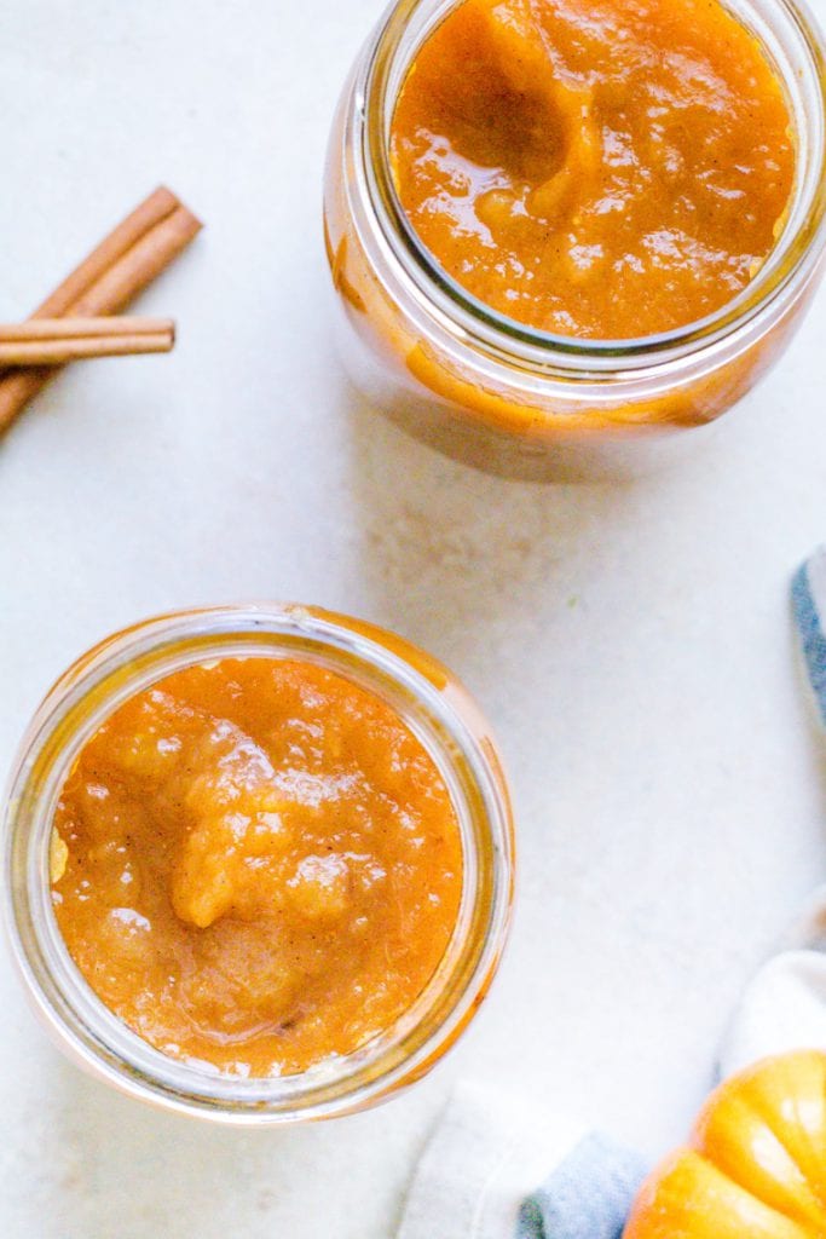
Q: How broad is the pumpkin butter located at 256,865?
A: approx. 6.2cm
